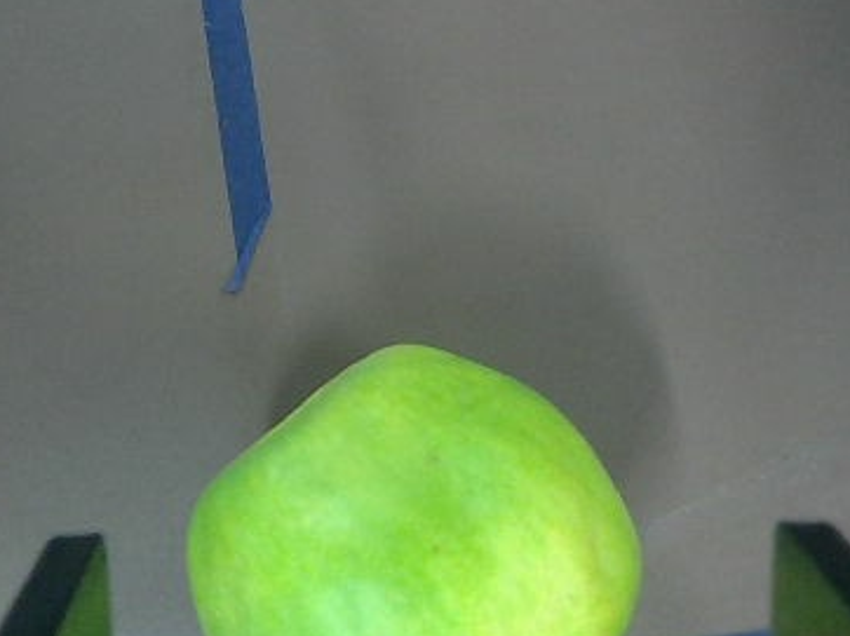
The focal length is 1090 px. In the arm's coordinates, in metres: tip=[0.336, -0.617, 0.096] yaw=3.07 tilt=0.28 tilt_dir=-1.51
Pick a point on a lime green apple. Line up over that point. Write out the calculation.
Lime green apple: at (419, 552)
Where the gripper would land: (429, 513)
Error right in the picture ≈ -0.003 m
Error up in the picture ≈ -0.006 m
Picture right, in the arm's axes = (cos(yaw), sin(yaw)) = (cos(3.07), sin(3.07)) = (-0.997, 0.072)
Picture up, in the arm's axes = (-sin(yaw), cos(yaw)) = (-0.072, -0.997)
Move = error right × picture right + error up × picture up = -0.003 × (-0.997, 0.072) + (-0.006) × (-0.072, -0.997) = (0.003, 0.006) m
New position = tip + move = (0.336, -0.617) + (0.003, 0.006) = (0.339, -0.611) m
Length of the move = √(0.003² + 0.006²) = 0.007 m
Lined up before the move (within 0.02 m)? 0.007 < 0.02, so yes
